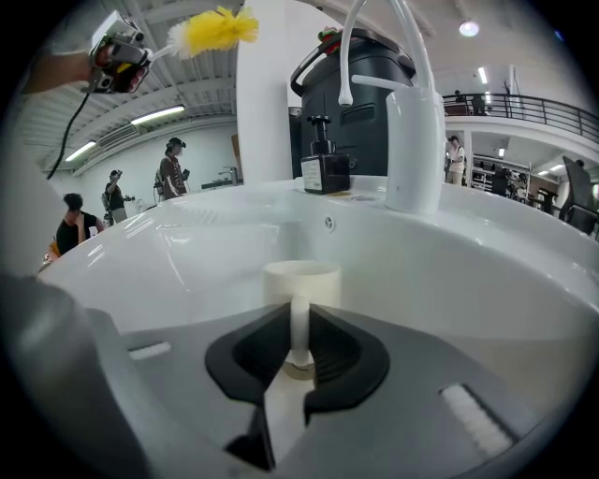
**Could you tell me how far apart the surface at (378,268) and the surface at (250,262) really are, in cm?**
22.0 centimeters

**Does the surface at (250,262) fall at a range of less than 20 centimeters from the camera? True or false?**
False

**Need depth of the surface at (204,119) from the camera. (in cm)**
245.5 centimeters

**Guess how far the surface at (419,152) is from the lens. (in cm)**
9.4 centimeters

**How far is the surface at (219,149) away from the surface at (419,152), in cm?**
414.7 centimeters

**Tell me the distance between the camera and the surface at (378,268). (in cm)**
14.4 centimeters

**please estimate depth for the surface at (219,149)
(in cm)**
292.5 centimeters

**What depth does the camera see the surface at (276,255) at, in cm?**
28.3 centimeters

